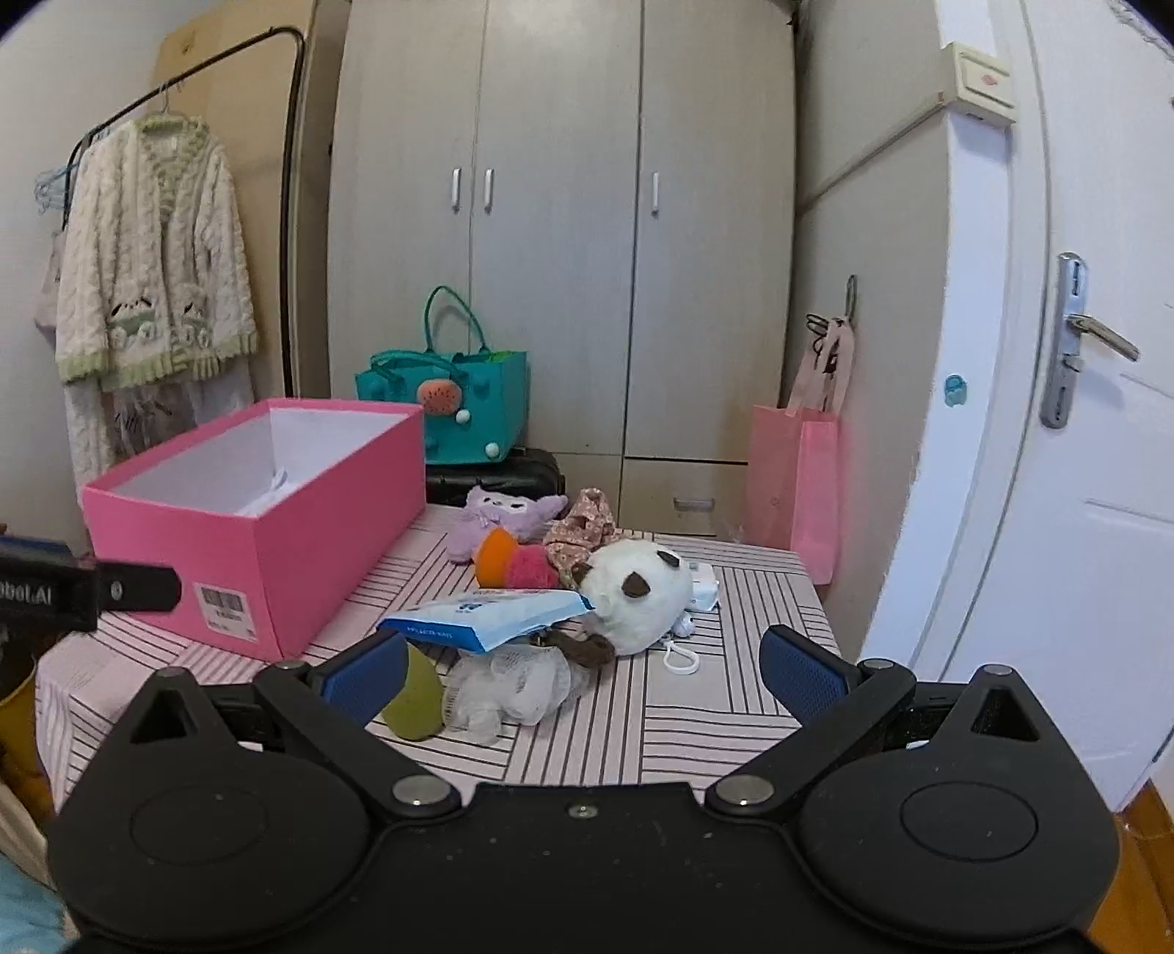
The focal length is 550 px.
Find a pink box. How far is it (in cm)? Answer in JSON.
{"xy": [303, 494], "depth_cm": 32.5}
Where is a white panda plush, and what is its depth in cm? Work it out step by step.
Position in the image: (637, 584)
Endpoints: (585, 625), (682, 557)
Size in the image = √((682 − 585)² + (625 − 557)²) = 118 px
Physical size ≈ 7.9 cm
Distance from the camera = focal length × physical size ÷ size in the image = 550 × 7.9 ÷ 118 = 36.8 cm
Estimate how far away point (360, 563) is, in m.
0.42
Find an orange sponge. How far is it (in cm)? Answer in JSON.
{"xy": [495, 551], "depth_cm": 40.7}
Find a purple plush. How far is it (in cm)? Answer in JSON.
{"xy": [486, 511], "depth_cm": 49.0}
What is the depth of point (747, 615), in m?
0.42
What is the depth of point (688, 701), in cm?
32.7
